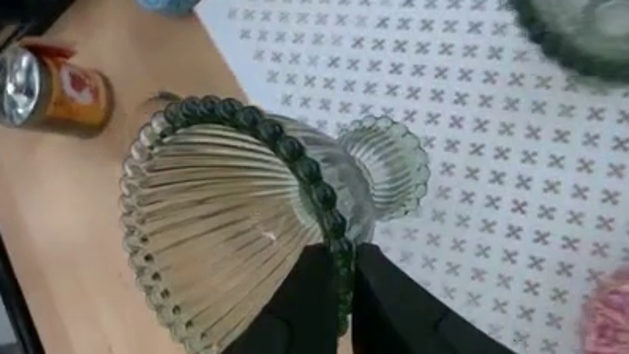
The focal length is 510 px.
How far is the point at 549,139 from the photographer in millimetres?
228

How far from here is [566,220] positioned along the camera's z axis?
0.730 ft

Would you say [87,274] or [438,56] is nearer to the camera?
[438,56]

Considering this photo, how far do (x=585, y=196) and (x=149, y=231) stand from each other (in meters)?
0.18

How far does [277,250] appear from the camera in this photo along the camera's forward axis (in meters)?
0.14

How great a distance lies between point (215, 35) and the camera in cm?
30.0

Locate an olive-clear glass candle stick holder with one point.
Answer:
[236,222]

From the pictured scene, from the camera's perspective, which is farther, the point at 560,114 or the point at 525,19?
the point at 560,114

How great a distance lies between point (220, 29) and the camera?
0.30 meters

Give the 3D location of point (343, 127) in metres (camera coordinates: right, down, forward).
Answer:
(0.015, -0.025, 0.264)

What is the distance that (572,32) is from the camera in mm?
169

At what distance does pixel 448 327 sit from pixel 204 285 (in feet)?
0.28

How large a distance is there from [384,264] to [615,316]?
5.10 inches

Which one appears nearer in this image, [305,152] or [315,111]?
[305,152]

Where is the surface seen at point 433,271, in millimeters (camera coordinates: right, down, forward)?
(56, 44, 242)

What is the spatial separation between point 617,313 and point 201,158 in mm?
152

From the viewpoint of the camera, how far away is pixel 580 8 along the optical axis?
0.19 m

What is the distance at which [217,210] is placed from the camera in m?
0.14
